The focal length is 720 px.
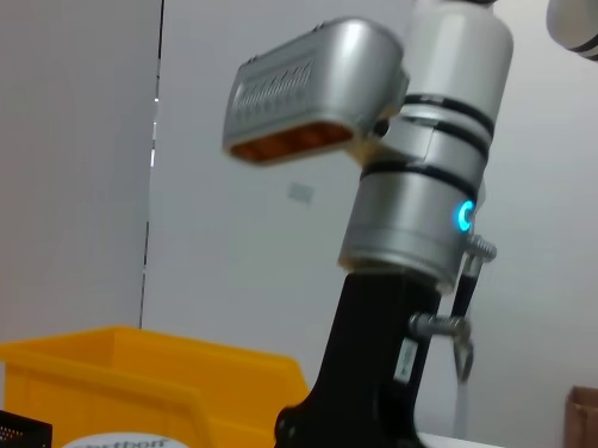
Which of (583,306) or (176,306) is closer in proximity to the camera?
(176,306)

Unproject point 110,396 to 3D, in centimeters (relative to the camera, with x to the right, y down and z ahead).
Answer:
(-12.7, 11.6, 48.0)

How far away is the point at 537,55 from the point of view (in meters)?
2.543

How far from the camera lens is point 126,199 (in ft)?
2.915

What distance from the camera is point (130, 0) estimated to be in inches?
34.22

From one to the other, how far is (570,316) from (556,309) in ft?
0.156

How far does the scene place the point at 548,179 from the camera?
2.541 m

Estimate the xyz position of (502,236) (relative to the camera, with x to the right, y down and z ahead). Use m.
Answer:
(0.704, 0.045, 2.579)

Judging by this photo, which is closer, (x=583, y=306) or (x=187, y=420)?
(x=187, y=420)

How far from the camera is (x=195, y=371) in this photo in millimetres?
605

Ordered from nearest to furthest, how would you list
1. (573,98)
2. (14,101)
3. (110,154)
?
(14,101) < (110,154) < (573,98)

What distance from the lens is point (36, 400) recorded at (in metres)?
0.512

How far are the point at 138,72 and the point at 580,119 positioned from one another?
6.503 ft

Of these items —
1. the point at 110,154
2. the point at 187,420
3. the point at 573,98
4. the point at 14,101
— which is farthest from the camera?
the point at 573,98

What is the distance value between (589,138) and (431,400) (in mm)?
1892

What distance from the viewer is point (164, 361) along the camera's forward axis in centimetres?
61.8

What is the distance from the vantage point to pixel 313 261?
0.901 metres

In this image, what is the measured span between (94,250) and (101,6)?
27.3 centimetres

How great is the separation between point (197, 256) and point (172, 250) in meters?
0.035

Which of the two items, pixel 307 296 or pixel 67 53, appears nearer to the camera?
pixel 67 53

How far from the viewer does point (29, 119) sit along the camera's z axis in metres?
0.699

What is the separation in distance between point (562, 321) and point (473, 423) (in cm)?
47.4

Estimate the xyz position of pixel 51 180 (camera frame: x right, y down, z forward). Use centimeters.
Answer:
(-25.4, -4.5, 73.9)
